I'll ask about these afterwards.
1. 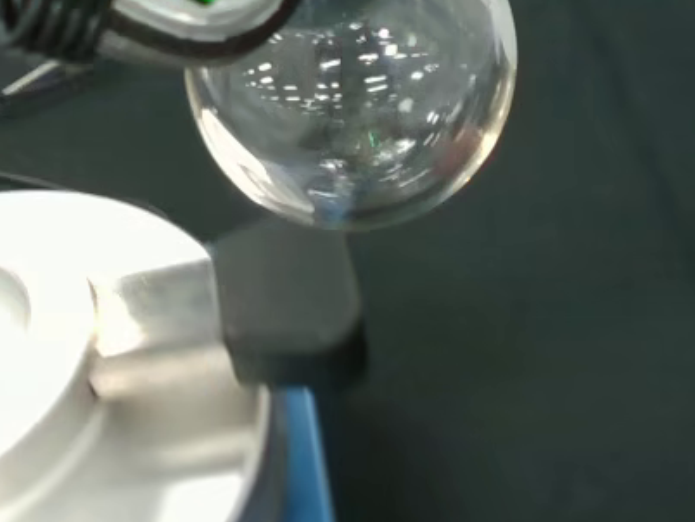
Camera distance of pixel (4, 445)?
Roughly 8.1 inches.

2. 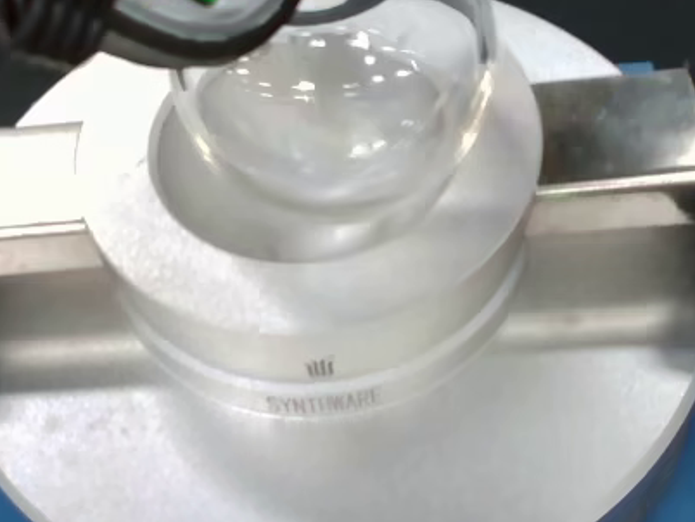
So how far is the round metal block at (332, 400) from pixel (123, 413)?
Roughly 1.4 inches.

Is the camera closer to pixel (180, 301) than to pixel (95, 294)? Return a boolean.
True

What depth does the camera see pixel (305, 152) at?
Roughly 6.2 inches.

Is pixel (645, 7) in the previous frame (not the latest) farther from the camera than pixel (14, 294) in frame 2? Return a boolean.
True

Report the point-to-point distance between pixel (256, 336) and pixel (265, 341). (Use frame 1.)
Roughly 0.1 inches.

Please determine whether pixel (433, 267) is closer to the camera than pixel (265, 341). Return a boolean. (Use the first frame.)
False

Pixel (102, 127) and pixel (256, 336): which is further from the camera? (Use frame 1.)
Pixel (102, 127).

